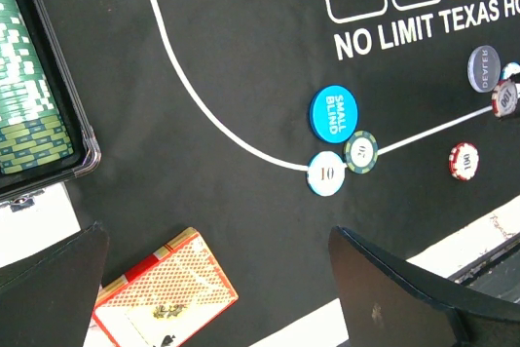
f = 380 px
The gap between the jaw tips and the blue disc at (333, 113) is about 0.227 m.
